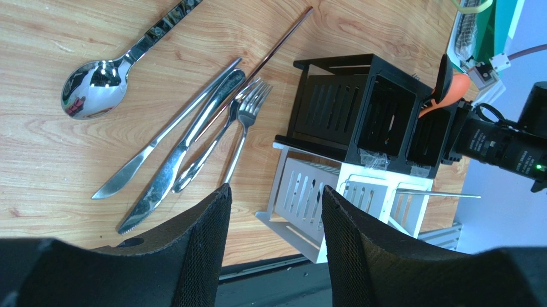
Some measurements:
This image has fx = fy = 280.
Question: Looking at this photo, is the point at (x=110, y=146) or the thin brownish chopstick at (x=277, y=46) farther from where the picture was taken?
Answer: thin brownish chopstick at (x=277, y=46)

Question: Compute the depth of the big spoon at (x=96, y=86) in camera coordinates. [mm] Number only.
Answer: 231

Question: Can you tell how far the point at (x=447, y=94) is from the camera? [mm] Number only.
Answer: 311

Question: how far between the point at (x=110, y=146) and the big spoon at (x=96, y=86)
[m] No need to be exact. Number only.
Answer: 0.07

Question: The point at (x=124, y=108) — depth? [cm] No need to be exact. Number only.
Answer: 27

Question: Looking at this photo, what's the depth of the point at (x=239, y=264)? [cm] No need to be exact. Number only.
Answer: 40

